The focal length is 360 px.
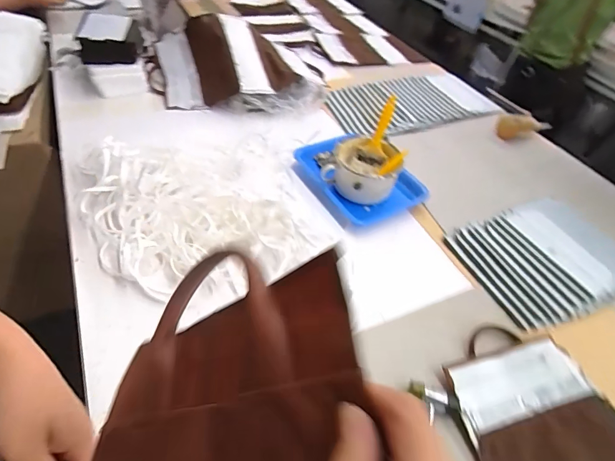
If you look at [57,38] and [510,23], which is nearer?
[57,38]

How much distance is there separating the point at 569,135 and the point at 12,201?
244.6cm

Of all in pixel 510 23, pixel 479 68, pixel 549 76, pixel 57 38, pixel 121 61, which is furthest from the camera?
pixel 479 68

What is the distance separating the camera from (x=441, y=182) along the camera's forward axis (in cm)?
87.3

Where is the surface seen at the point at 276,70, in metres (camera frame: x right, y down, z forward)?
(-0.095, -0.497, 1.115)

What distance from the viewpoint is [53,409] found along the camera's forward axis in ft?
0.855

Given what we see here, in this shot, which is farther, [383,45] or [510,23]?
[510,23]

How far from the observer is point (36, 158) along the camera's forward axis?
0.928 meters

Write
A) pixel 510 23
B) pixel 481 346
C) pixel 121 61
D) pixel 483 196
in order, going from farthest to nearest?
pixel 510 23 > pixel 121 61 > pixel 483 196 > pixel 481 346

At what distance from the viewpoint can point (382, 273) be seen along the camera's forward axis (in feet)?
2.335

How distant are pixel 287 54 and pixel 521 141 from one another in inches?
32.47

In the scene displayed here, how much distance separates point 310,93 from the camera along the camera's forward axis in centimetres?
104.2

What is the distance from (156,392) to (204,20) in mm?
1075

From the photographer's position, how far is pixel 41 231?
104.7 centimetres

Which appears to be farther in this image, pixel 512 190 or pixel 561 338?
pixel 512 190

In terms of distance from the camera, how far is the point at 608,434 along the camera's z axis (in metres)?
0.527

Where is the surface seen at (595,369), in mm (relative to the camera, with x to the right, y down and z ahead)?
(468, 227, 586)

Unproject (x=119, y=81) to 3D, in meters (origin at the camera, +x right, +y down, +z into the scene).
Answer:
(-0.530, -0.419, 1.015)

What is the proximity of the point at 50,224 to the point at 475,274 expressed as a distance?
113.4cm

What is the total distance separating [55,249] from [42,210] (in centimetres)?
12.5

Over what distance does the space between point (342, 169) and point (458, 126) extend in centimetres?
50.1

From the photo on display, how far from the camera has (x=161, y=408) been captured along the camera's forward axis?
232 millimetres

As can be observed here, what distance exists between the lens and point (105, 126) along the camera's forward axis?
943 millimetres
